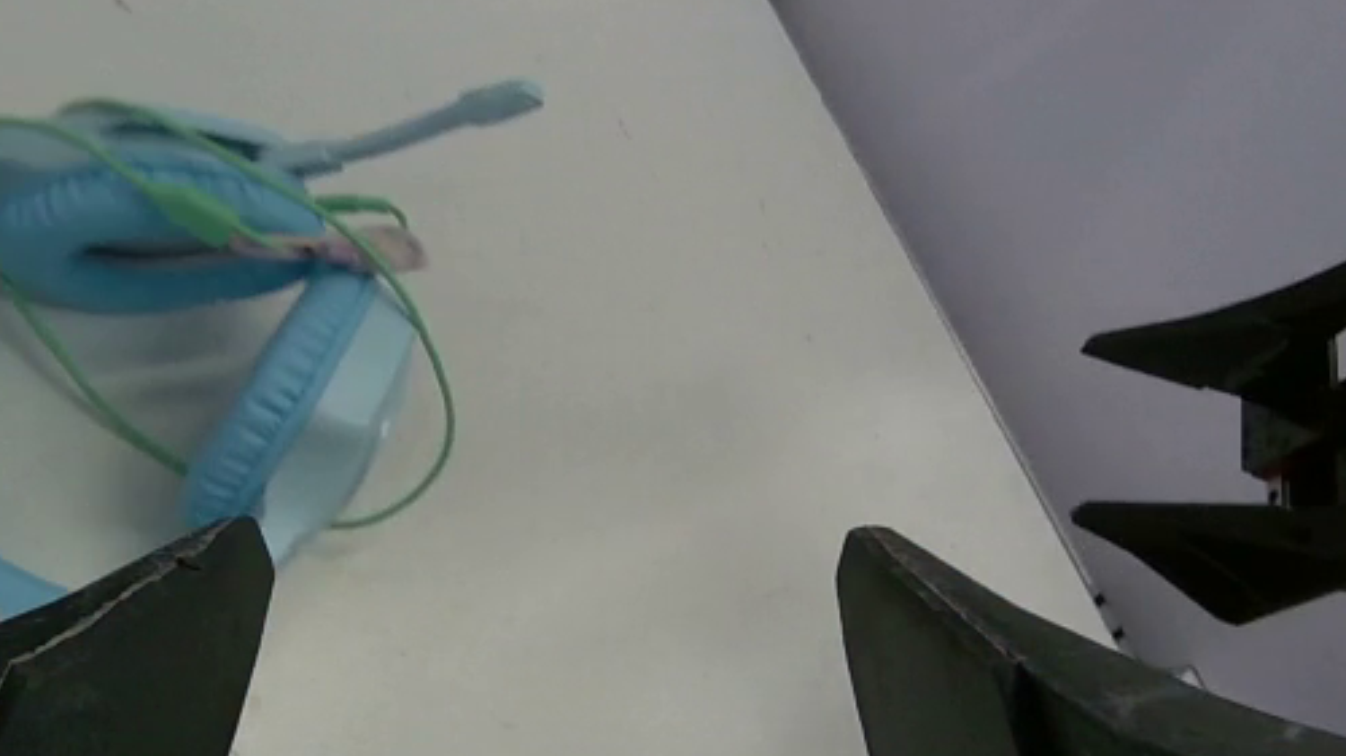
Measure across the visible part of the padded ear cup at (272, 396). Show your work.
Actual span ≈ 2.2 cm
Edges: (249, 383), (307, 417)
Apparent span = √((307 − 249)² + (417 − 383)²) = 67 px
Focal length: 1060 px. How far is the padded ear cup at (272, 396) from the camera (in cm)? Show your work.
Distance from the camera = focal length × actual span / apparent span = 1060 × 2.2 / 67 = 34.8 cm
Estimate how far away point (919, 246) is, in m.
0.930
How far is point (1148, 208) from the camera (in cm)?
80.3
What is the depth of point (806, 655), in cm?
58.8
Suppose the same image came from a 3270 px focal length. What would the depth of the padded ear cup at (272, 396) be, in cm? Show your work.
Distance from the camera = focal length × actual span / apparent span = 3270 × 2.2 / 67 = 107.4 cm
